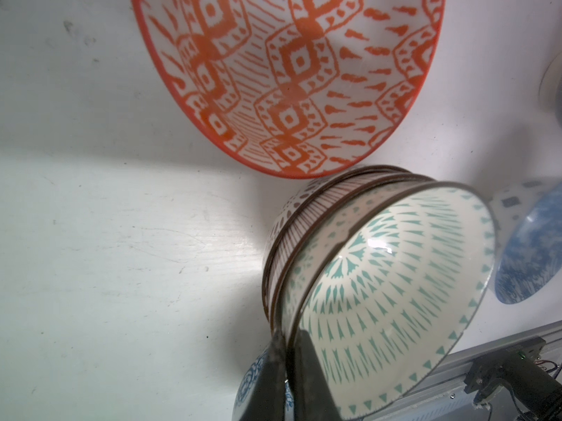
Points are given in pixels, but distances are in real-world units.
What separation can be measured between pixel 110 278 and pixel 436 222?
0.193 meters

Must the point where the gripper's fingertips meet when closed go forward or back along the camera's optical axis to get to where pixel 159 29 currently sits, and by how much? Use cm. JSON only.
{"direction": "back", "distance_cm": 1.9}

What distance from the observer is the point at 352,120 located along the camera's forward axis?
0.122 m

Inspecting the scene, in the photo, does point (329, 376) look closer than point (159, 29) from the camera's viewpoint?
No

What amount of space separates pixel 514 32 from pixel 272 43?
0.664 feet

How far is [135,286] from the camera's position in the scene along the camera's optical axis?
15.9 centimetres

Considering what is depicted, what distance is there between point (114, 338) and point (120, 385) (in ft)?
0.140

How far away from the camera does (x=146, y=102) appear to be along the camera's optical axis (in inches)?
4.94

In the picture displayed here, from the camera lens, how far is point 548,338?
0.462 metres

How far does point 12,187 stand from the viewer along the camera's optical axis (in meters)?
0.122

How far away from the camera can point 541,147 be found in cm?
23.6

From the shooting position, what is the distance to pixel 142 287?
0.527ft

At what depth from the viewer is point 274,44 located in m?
0.125

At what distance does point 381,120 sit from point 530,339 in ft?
1.958

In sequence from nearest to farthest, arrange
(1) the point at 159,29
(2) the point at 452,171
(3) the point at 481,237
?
(1) the point at 159,29 < (3) the point at 481,237 < (2) the point at 452,171

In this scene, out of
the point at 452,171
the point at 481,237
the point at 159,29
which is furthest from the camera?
the point at 452,171

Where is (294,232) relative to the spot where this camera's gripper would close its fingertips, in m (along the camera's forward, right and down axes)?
(0.012, 0.001, -0.040)

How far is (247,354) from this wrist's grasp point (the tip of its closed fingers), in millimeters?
138

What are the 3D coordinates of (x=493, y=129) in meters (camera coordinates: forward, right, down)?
(0.206, 0.195, -0.069)

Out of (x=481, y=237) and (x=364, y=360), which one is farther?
(x=364, y=360)

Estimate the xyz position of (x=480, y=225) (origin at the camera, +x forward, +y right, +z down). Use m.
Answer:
(0.108, 0.095, 0.007)

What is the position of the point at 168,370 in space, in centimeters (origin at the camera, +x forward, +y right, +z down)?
(19.1, -8.8, 11.7)

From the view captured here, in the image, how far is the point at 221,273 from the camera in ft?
0.573

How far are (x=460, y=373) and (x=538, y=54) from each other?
430 mm

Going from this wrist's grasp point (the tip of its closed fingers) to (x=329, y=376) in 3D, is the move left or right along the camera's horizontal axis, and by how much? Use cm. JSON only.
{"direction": "right", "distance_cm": 2.3}

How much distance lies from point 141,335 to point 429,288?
0.638 ft

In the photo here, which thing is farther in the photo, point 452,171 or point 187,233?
point 452,171
